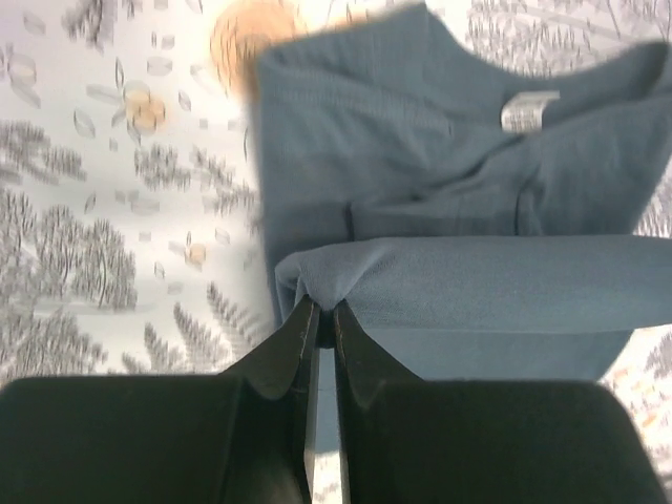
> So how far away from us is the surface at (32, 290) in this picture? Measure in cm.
17.7 cm
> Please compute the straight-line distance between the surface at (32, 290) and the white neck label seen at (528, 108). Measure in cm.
25.4 cm
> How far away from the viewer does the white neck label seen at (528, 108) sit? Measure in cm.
21.3 cm
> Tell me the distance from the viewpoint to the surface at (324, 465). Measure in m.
0.302 m
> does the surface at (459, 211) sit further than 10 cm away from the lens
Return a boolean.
true
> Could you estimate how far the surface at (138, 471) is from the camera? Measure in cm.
2.9 cm
